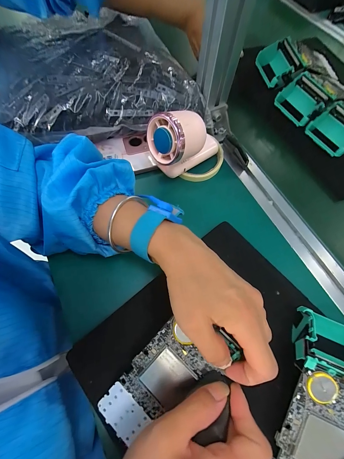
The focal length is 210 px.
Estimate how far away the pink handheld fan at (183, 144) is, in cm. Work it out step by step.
Endpoints: (158, 113), (191, 169)
True size ≈ 8.9 cm
Size in pixels = √((191 − 158)² + (169 − 113)²) = 65 px
Distance = focal length × true size / size in pixels = 210 × 8.9 / 65 = 28.8 cm
